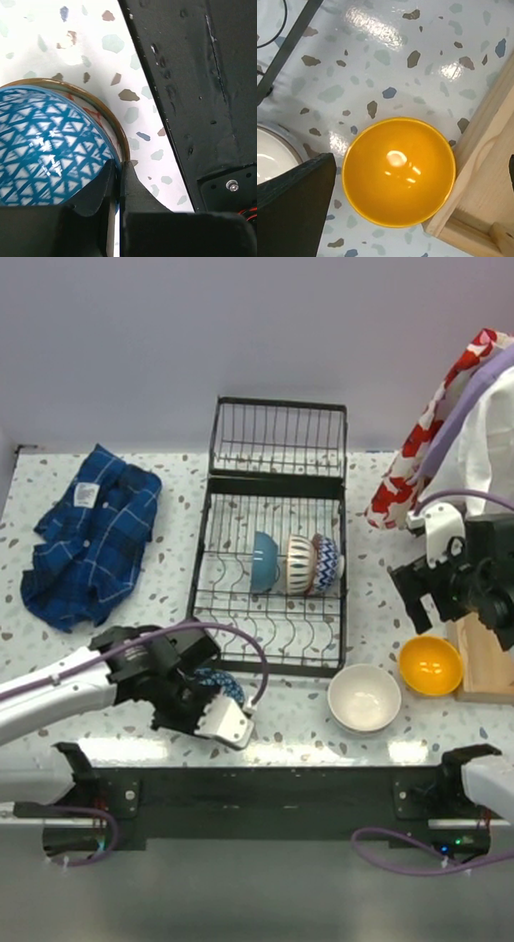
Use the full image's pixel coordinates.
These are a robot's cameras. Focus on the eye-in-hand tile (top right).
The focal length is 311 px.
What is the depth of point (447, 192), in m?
0.312
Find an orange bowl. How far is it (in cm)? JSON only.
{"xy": [398, 171], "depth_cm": 33.5}
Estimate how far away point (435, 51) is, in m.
0.346
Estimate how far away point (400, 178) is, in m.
0.336
